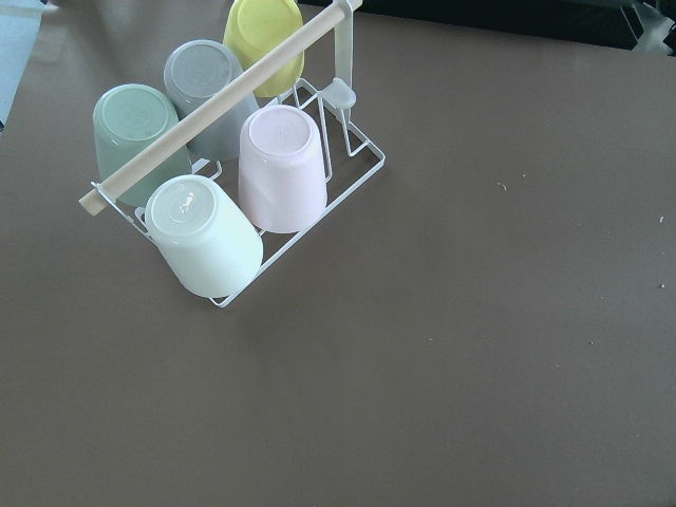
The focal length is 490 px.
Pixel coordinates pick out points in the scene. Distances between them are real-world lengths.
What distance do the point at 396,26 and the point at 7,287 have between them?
1.615 ft

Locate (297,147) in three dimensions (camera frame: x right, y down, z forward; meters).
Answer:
(-0.029, -0.076, 0.344)

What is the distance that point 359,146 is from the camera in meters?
0.513

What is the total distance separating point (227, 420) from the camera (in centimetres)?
44.8

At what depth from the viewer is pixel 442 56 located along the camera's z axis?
552 millimetres

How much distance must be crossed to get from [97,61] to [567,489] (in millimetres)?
641

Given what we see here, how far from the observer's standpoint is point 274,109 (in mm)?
356

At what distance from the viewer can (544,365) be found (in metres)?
0.467

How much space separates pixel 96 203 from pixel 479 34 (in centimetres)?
45.5

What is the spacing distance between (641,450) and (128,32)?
67.8 centimetres

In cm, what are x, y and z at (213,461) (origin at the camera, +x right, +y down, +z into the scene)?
(-11.1, 18.3, 43.9)

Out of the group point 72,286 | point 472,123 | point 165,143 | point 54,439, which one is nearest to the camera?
point 165,143

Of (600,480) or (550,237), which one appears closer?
(600,480)

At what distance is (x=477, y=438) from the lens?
449 mm

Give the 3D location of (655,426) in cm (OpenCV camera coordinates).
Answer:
(29.5, 15.8, 45.5)

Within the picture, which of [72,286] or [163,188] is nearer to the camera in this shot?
[163,188]

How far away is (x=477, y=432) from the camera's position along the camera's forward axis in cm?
45.0

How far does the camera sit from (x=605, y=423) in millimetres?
455

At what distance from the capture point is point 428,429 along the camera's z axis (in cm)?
45.0

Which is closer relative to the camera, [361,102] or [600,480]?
[600,480]

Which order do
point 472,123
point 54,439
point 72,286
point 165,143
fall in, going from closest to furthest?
point 165,143 → point 54,439 → point 72,286 → point 472,123

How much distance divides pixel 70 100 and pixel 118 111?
23.4cm

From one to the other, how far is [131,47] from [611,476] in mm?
652
